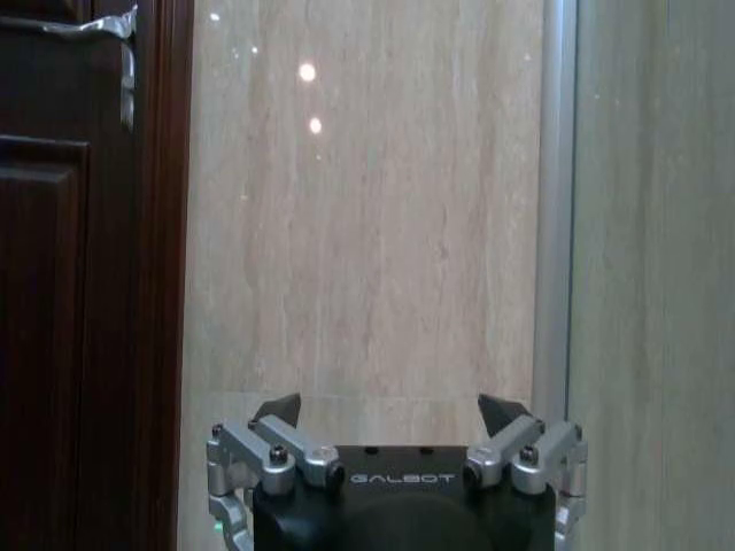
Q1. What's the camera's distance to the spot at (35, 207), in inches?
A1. roughly 23.2 in

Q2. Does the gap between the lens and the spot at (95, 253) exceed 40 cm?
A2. yes

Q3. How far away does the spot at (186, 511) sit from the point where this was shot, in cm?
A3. roughly 51.9 cm

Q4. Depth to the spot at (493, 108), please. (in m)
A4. roughly 0.586 m

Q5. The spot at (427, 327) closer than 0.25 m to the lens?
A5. no

